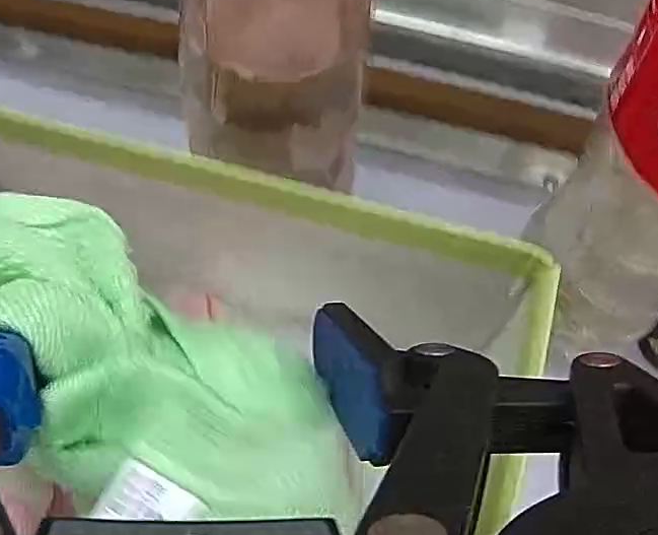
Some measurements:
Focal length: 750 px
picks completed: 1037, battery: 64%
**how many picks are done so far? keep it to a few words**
1037 picks

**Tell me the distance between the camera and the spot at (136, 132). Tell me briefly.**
304 millimeters or so.

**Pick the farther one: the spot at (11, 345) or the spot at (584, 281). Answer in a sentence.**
The spot at (584, 281) sits farther back.

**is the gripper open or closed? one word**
Open

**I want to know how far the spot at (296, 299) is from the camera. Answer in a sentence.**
The depth is 248 millimeters.

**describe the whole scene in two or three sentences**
A black gripper with blue pads is over a pale bin with a yellow-green rim, with a light green cloth between its jaws. A clear container and a clear bottle with a red label stand outside the bin. Metal rails and a brown strip run along the background.

